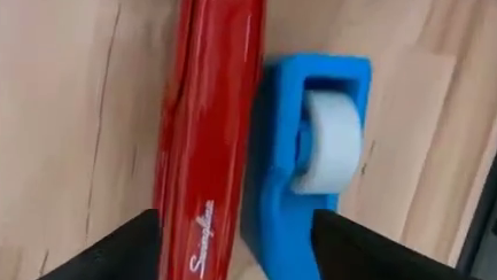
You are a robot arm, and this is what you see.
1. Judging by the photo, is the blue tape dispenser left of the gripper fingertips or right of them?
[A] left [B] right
B
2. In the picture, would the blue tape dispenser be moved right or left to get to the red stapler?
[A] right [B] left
B
